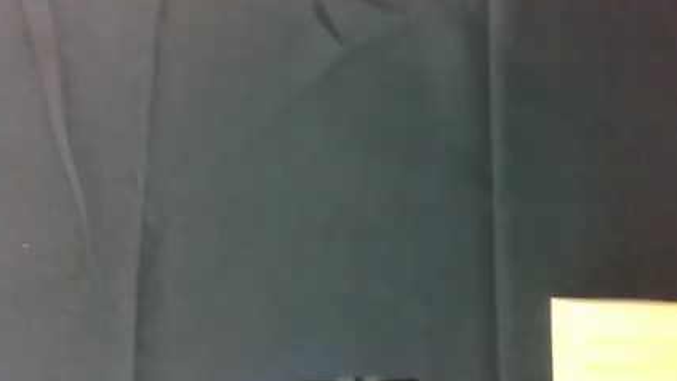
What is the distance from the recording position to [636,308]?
0.370 metres

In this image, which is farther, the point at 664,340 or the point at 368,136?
the point at 368,136

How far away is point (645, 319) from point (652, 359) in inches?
0.80

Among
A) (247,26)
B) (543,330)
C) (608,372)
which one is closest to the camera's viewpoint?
(608,372)

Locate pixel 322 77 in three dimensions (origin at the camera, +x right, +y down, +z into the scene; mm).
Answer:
(-10, -70, 448)

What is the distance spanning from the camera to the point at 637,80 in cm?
44.3

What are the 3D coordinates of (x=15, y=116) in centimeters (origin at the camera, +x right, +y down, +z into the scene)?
(-19.5, -4.5, 44.8)

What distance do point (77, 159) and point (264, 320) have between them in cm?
14.9

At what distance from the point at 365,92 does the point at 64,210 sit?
0.636 feet

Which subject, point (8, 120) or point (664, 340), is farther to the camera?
point (8, 120)

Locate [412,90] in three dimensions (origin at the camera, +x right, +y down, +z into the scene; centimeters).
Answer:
(4.6, -6.2, 44.6)

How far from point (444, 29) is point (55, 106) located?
24.3 centimetres

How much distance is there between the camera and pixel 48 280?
0.435m

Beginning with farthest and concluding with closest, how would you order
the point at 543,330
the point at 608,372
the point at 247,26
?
1. the point at 247,26
2. the point at 543,330
3. the point at 608,372

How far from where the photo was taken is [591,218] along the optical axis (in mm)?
433

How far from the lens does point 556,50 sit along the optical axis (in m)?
0.447

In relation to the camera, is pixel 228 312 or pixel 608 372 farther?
pixel 228 312

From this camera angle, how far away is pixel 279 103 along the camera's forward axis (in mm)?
446

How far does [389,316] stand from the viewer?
429mm

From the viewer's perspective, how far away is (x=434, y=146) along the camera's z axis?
441mm

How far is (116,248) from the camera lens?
437 millimetres

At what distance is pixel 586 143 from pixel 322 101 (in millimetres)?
165

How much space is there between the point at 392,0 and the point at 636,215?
0.200m
